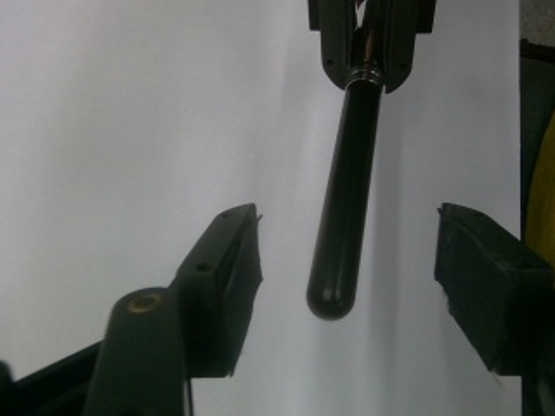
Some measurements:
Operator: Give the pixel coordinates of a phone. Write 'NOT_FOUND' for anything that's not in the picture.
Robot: NOT_FOUND
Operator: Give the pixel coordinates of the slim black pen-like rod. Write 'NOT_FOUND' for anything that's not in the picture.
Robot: <344, 215>
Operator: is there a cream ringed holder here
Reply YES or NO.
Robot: NO
